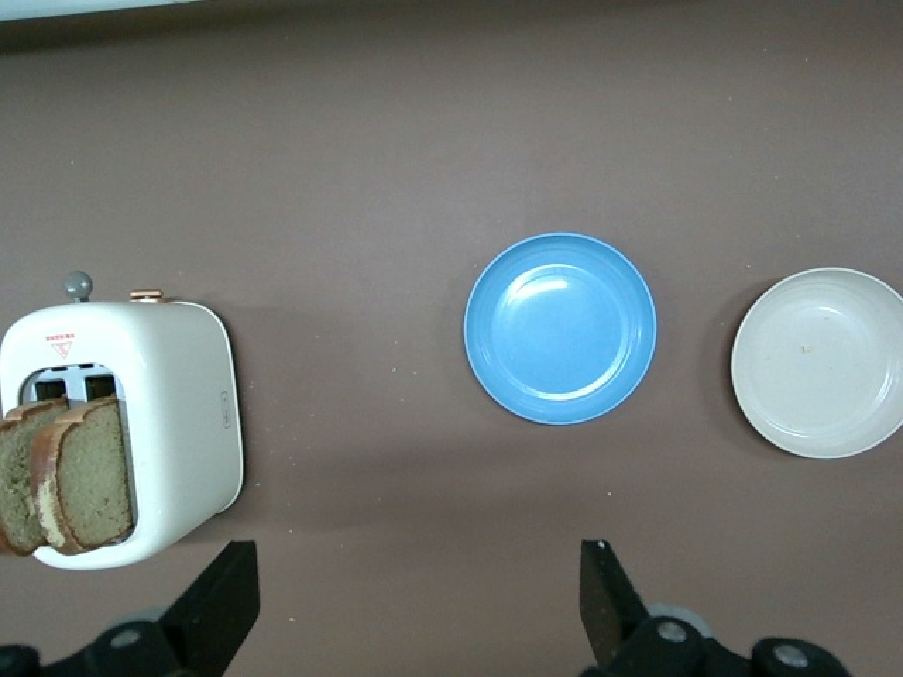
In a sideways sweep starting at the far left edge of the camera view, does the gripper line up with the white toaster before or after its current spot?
before
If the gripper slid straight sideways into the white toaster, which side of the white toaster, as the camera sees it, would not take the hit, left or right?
left
